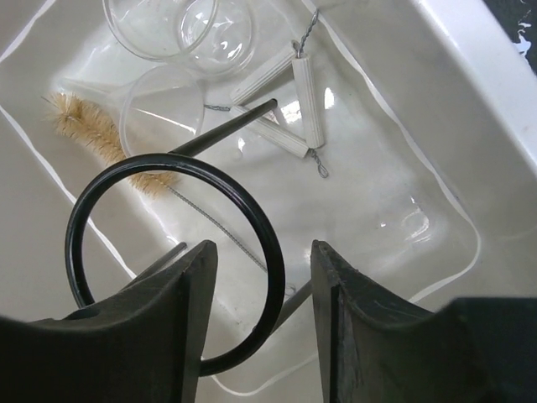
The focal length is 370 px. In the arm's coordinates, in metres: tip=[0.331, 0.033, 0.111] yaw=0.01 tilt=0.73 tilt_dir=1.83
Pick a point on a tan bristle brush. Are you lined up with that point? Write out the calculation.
Tan bristle brush: pixel (83, 122)
Going straight down, the gripper lands at: (298, 208)
Offset right in the image ≈ -0.146 m
Offset up in the image ≈ 0.057 m
Image right, in the arm's axes = (cos(yaw), sin(yaw)) = (cos(0.01), sin(0.01)) = (1.000, 0.010)
Image up, in the arm's axes = (-sin(yaw), cos(yaw)) = (-0.010, 1.000)
Move = offset right × image right + offset up × image up = -0.146 × (1.000, 0.010) + 0.057 × (-0.010, 1.000) = (-0.147, 0.056) m
New position = tip + move = (0.331, 0.033) + (-0.147, 0.056) = (0.184, 0.089) m
Length of the move = √((-0.147)² + 0.056²) = 0.157 m
Lined up (within 0.02 m)? 0.157 ≥ 0.02, so no
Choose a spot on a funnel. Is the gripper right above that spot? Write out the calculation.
Funnel: pixel (155, 105)
Going straight down, the gripper lands at: (298, 208)
Offset right in the image ≈ -0.095 m
Offset up in the image ≈ 0.068 m
Image right, in the arm's axes = (cos(yaw), sin(yaw)) = (cos(0.01), sin(0.01)) = (1.000, 0.010)
Image up, in the arm's axes = (-sin(yaw), cos(yaw)) = (-0.010, 1.000)
Move = offset right × image right + offset up × image up = -0.095 × (1.000, 0.010) + 0.068 × (-0.010, 1.000) = (-0.096, 0.067) m
New position = tip + move = (0.331, 0.033) + (-0.096, 0.067) = (0.235, 0.100) m
Length of the move = √((-0.096)² + 0.067²) = 0.117 m
Lined up (within 0.02 m)? 0.117 ≥ 0.02, so no
